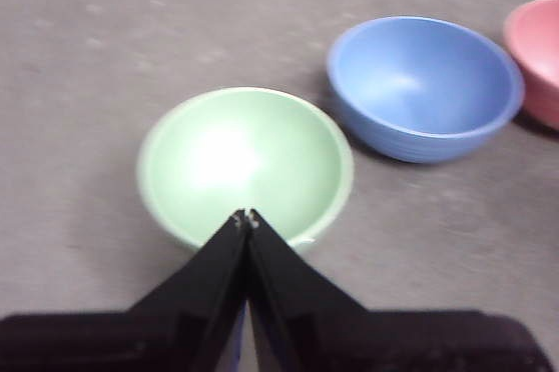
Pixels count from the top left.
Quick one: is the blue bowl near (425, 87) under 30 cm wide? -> Yes
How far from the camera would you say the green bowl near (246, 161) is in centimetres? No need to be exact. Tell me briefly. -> The green bowl near (246, 161) is at a depth of 40 cm.
